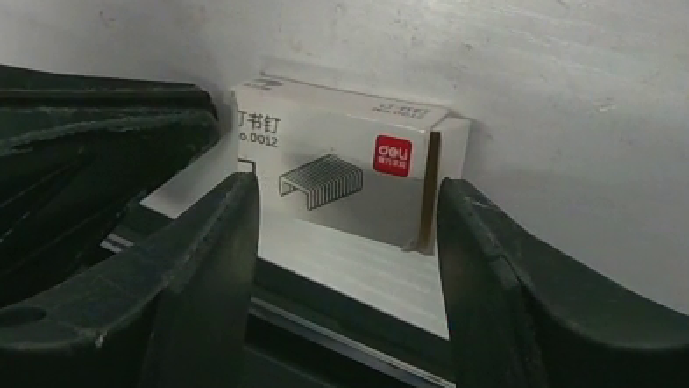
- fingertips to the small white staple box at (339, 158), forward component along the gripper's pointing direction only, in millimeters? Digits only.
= 10
